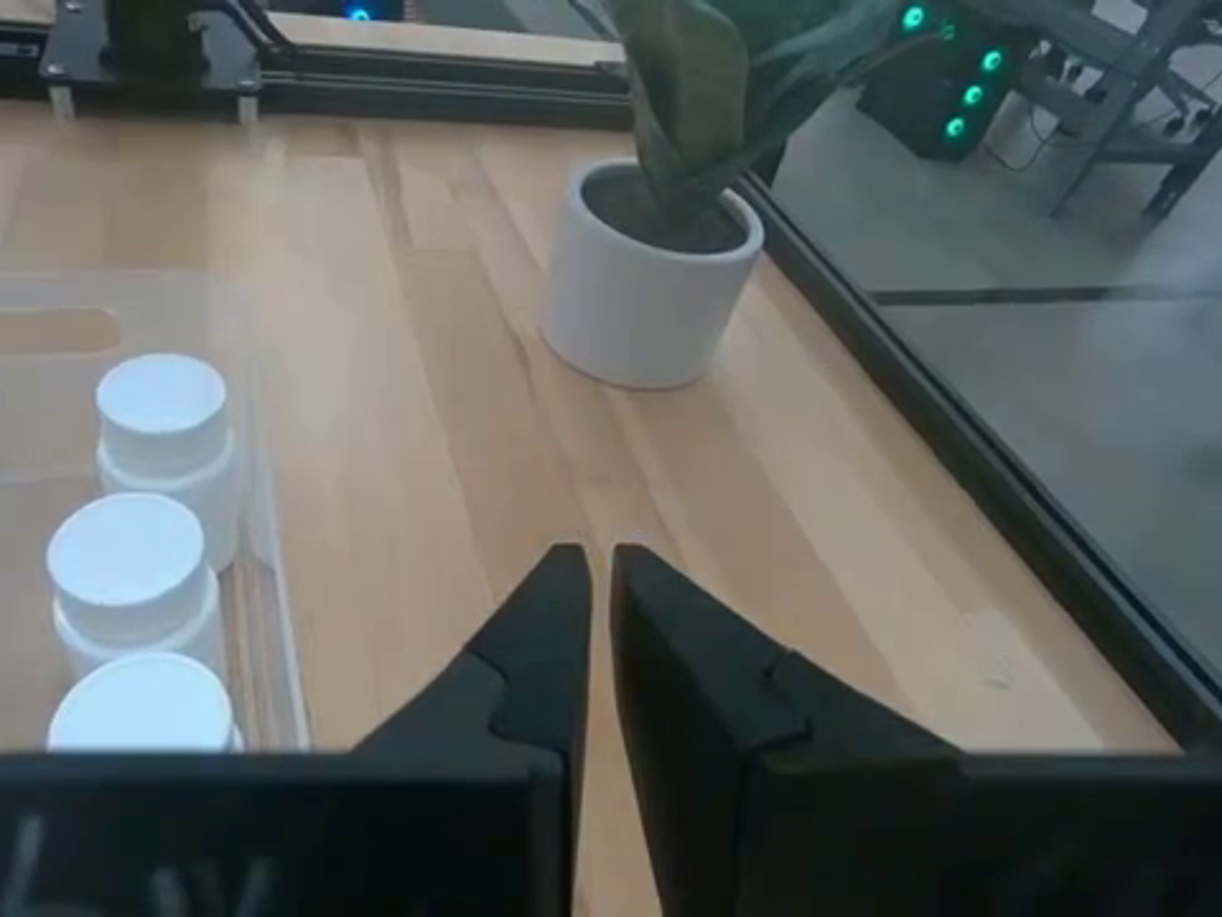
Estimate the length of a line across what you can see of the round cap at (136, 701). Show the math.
Real size ≈ 3.3 cm
Edge pixels: (62, 701), (227, 701)
Size in the image = 227 − 62 = 165 px
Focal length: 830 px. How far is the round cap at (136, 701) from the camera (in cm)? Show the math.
Distance from the camera = focal length × real size / size in the image = 830 × 3.3 / 165 = 16.6 cm
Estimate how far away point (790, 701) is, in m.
0.066
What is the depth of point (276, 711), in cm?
25.1
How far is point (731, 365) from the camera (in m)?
0.424
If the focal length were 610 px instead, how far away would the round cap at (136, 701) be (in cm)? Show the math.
Distance from the camera = focal length × real size / size in the image = 610 × 3.3 / 165 = 12.2 cm
